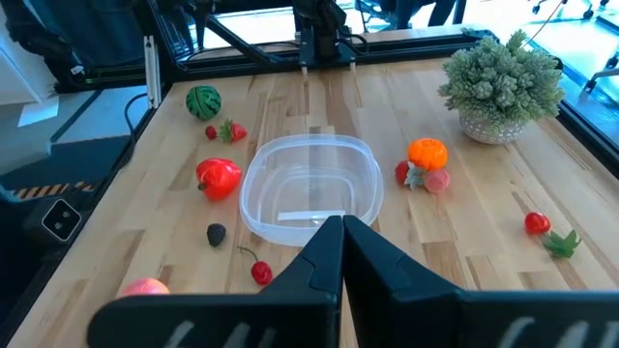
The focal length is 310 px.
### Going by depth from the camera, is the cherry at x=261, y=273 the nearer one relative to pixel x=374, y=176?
Yes

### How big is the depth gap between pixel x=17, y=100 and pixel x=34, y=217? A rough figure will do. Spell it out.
Ninety-seven inches

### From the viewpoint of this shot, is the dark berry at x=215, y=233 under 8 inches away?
No

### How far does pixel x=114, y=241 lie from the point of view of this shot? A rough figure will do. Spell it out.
Sixteen inches

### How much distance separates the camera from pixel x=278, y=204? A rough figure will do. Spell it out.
Seventeen inches

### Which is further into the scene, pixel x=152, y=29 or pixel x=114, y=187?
Pixel x=152, y=29

